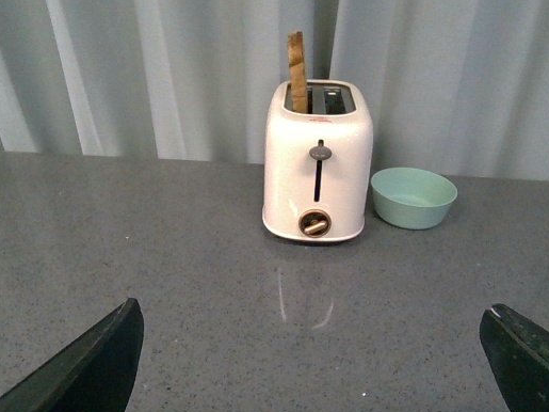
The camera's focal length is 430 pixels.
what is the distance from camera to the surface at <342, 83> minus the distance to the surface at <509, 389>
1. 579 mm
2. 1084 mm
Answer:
1
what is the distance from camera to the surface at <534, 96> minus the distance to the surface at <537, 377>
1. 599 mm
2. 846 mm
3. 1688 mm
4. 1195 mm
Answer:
1
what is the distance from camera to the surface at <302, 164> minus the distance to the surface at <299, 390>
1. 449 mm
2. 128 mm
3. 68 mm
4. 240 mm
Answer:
2
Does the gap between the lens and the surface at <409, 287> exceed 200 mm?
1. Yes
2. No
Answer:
1
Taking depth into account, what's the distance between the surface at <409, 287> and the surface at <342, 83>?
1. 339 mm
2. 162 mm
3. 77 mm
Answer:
1
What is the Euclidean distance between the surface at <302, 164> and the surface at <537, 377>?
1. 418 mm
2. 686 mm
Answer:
1
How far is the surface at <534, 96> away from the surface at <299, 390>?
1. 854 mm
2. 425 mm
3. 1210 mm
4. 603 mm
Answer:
4
